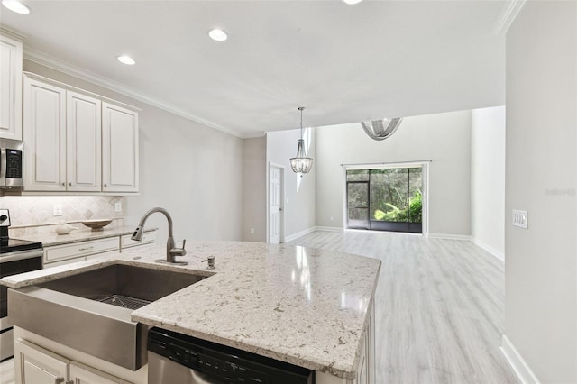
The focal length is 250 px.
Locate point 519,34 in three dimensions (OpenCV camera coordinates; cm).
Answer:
(168, -114, 184)

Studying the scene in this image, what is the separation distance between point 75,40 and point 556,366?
167 inches

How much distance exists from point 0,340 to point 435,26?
429cm

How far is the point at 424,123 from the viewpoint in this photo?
7.97m

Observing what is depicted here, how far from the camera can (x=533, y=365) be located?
1.63 meters

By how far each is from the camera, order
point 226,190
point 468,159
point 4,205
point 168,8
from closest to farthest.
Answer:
point 168,8
point 4,205
point 226,190
point 468,159

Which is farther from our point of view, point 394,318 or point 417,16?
point 394,318

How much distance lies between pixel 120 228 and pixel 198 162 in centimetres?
188

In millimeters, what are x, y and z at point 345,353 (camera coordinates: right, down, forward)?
(148, 418, 654)

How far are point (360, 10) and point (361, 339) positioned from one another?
2.22 metres

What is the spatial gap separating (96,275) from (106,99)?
2211 millimetres

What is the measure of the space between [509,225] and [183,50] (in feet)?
10.7

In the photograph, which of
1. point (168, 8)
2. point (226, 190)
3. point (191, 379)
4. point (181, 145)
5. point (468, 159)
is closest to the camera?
point (191, 379)

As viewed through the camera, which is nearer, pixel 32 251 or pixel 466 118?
pixel 32 251

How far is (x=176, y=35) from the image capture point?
2.26m

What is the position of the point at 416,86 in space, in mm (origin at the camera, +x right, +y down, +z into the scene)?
(1670, -1377, 3297)

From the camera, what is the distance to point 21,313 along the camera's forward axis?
1139 millimetres

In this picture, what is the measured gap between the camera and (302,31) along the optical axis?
221 centimetres

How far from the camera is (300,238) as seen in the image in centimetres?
761

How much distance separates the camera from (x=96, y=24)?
6.97 feet

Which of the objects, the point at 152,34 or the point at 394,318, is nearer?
the point at 152,34

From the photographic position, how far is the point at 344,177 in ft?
29.9

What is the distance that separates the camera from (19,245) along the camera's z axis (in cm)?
196
